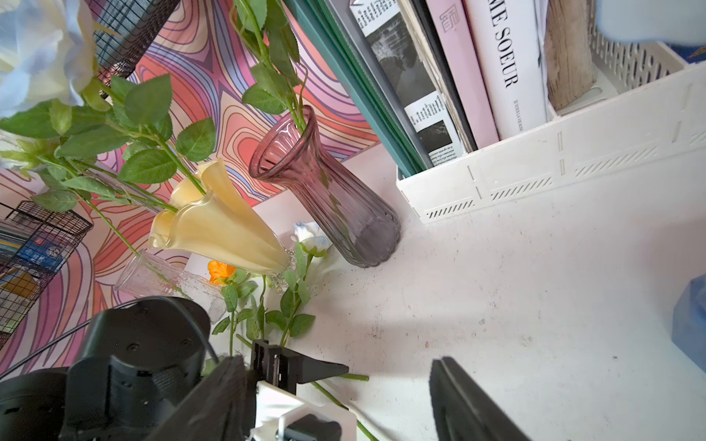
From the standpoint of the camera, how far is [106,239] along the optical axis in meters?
0.721

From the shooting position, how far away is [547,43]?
29.5cm

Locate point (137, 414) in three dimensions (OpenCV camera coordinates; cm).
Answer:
(-14.0, 11.7, 16.1)

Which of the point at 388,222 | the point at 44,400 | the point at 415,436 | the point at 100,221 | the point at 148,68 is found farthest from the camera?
the point at 100,221

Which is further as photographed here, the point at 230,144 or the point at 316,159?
the point at 230,144

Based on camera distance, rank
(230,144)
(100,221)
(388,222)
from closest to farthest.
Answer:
(388,222) → (230,144) → (100,221)

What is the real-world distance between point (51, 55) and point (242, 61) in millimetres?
441

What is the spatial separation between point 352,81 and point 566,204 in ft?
0.859

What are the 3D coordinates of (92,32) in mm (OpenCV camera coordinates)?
(-147, -99, 142)

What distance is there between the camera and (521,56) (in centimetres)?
24.0

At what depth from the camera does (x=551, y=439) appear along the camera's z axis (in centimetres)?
21.2

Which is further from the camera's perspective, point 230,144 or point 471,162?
point 230,144

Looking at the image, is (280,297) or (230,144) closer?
(280,297)

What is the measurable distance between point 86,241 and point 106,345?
0.794 meters

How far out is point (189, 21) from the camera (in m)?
0.462

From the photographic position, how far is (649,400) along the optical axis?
0.647 feet

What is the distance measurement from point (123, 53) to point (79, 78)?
0.880ft

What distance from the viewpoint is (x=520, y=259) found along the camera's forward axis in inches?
11.49

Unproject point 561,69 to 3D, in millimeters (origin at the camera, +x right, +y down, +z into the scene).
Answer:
(241, -164, 315)

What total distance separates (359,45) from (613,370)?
331 mm

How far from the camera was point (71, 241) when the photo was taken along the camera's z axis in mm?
582

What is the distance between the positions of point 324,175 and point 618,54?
1.138ft

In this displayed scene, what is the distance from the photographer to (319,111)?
1.870 feet
